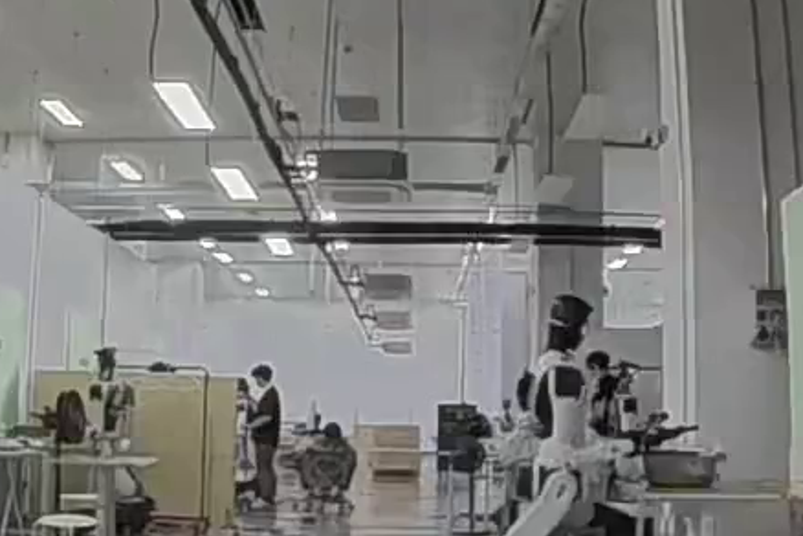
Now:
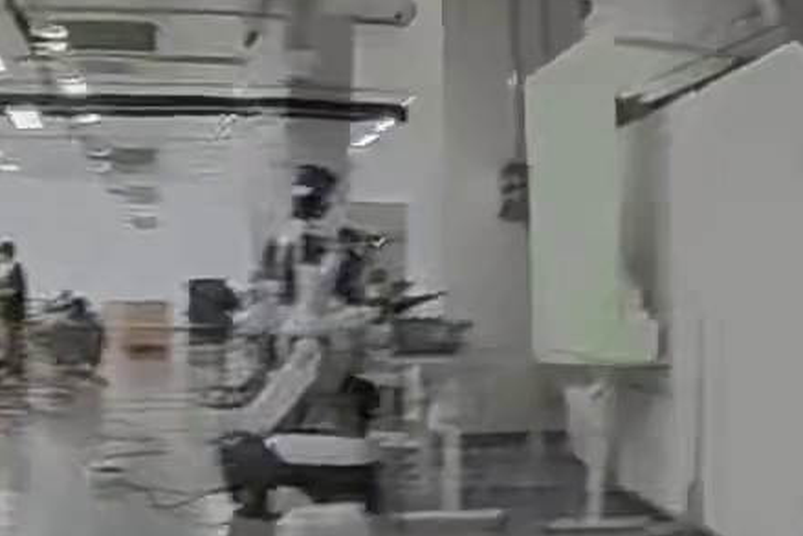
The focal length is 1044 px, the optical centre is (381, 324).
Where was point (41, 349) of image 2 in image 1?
[291, 473]
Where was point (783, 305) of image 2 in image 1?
out of view
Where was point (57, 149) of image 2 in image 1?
[310, 275]
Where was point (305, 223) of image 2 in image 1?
[560, 353]
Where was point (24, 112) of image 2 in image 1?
[277, 239]
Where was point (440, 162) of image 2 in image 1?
[693, 286]
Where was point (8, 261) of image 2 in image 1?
[262, 385]
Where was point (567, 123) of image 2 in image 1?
out of view
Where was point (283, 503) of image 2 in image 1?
out of view
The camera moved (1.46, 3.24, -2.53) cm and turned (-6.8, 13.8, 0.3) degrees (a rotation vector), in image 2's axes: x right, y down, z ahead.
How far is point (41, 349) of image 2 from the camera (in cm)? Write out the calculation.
Same point in image 1: (291, 473)
Lens distortion: too large to triangulate
Depth ≈ 729.7 cm
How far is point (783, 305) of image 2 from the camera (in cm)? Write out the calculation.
Same point in image 1: out of view, so can't triangulate
Depth ≈ 323.1 cm
